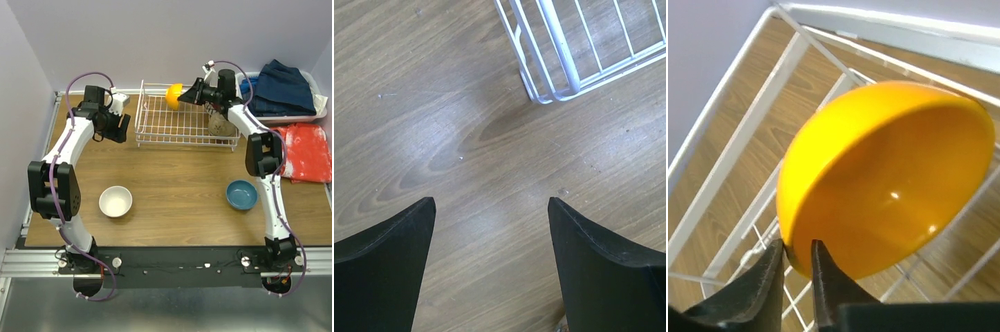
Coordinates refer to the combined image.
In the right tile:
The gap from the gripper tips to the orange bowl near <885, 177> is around 7.9 cm.
